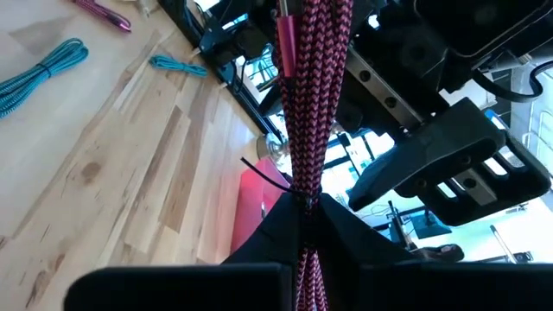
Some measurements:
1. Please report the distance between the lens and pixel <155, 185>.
41.8 centimetres, roughly.
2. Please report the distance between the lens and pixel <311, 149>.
9.3 centimetres, roughly.
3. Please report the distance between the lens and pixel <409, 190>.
15.2 centimetres, roughly.
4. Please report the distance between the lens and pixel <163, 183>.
43.3 centimetres, roughly.
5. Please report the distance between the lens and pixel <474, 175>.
14.6 centimetres, roughly.
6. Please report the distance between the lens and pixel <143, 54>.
49.9 centimetres, roughly.
